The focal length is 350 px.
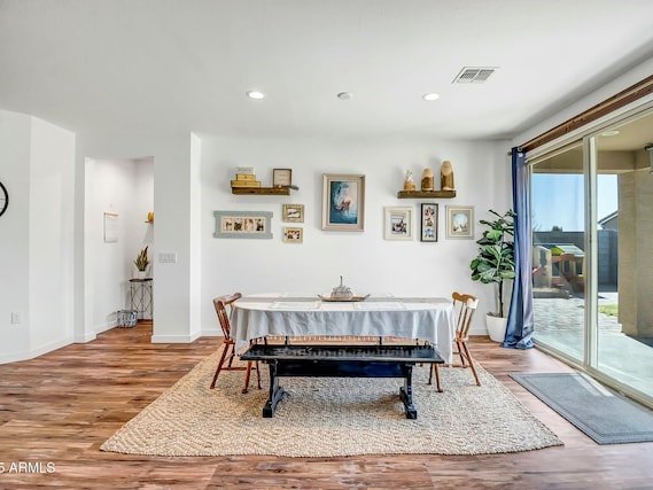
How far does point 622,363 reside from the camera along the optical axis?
2.97m

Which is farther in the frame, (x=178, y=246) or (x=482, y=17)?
(x=178, y=246)

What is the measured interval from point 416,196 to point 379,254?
2.91 feet

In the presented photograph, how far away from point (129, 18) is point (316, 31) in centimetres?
112

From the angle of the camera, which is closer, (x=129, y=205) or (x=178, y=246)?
(x=178, y=246)

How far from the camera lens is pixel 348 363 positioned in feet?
8.05

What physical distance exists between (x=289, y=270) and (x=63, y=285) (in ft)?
8.78

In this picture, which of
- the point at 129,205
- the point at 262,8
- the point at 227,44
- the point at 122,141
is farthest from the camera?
the point at 129,205

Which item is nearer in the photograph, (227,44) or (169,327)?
(227,44)

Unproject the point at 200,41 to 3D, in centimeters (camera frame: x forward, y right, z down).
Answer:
(238, -84, -136)

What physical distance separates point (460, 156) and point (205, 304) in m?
3.93

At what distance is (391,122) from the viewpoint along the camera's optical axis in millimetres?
3906

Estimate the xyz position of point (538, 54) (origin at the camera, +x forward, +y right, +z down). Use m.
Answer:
(2.44, 1.52, -1.36)

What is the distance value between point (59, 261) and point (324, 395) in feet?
11.7

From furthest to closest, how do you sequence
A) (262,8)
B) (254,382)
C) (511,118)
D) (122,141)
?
1. (122,141)
2. (511,118)
3. (254,382)
4. (262,8)

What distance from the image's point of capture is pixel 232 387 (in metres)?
3.03

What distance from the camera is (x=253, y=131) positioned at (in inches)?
171

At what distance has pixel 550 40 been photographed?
2268 millimetres

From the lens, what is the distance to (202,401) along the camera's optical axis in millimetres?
2762

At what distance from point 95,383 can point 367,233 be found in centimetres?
328

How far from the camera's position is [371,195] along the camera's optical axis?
183 inches

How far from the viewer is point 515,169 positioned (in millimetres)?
4178

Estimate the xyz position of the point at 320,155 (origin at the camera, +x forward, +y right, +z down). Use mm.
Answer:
(4651, -68, -1186)
